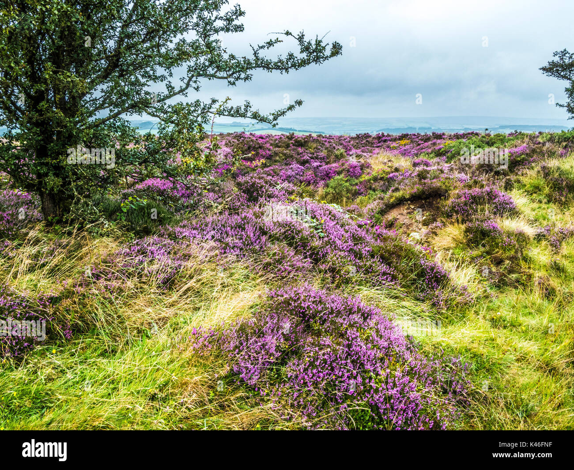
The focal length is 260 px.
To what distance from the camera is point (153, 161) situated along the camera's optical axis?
175 inches

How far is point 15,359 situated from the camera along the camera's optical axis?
240 cm

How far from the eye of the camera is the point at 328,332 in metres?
2.86

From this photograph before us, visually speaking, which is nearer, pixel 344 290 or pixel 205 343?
pixel 205 343

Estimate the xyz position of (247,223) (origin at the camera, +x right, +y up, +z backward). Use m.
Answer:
(-0.76, 0.22, -5.07)

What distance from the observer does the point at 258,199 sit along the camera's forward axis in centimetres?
706

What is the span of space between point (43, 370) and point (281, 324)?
7.07ft

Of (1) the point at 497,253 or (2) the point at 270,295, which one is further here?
(1) the point at 497,253

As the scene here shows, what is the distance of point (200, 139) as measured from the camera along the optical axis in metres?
4.28

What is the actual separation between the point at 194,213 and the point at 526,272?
6.43 m

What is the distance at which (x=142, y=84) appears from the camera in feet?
13.8

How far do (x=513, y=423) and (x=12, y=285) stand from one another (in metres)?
5.15

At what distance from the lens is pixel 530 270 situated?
4.82m

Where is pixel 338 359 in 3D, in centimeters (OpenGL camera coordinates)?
(48, -116, -246)

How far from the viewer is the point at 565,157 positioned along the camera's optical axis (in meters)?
8.91

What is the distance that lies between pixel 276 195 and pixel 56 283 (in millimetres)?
5132

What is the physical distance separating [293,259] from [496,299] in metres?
3.40

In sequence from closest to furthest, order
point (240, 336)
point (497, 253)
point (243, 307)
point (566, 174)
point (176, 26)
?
point (240, 336), point (243, 307), point (176, 26), point (497, 253), point (566, 174)

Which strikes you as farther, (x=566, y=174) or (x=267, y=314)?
(x=566, y=174)

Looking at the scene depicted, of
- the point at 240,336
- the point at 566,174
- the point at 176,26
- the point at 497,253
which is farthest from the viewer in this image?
the point at 566,174

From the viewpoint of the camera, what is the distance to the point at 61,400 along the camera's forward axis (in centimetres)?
215

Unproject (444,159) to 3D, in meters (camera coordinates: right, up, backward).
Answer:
(7.95, 3.80, -13.34)
